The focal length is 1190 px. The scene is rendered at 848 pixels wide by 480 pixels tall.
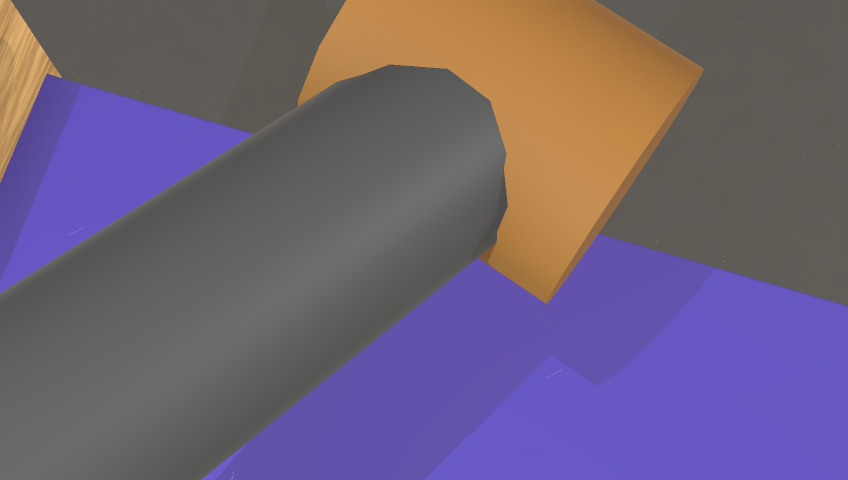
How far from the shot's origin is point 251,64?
1.63 m

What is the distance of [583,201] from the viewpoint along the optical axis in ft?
1.30

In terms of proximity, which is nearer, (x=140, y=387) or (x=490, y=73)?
(x=140, y=387)

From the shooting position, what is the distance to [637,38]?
420 mm

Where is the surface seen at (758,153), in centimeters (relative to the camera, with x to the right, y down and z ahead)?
(45.2, -11.7, 160.9)

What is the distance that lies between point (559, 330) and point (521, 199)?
522mm

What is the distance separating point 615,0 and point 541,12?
1.30 metres

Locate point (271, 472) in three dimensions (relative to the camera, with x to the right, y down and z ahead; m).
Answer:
(-0.113, 0.172, 0.880)

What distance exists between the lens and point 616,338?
91.3 centimetres

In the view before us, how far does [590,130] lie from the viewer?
39.5 centimetres

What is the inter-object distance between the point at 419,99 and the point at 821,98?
53.70 inches

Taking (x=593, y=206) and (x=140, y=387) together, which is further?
(x=593, y=206)

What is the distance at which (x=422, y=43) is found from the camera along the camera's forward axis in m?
0.40

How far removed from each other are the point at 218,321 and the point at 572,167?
0.13 metres

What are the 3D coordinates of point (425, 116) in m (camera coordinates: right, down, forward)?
(0.000, -0.040, 0.390)

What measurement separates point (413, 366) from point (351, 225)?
0.55 m

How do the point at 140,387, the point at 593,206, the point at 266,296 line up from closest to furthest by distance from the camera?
the point at 140,387, the point at 266,296, the point at 593,206

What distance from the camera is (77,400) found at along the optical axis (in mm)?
314

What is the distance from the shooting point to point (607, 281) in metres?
0.93

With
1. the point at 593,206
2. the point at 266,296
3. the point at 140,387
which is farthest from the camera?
the point at 593,206

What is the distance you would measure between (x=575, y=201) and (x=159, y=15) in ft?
4.44

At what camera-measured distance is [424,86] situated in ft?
1.30

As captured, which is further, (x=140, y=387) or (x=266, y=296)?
(x=266, y=296)
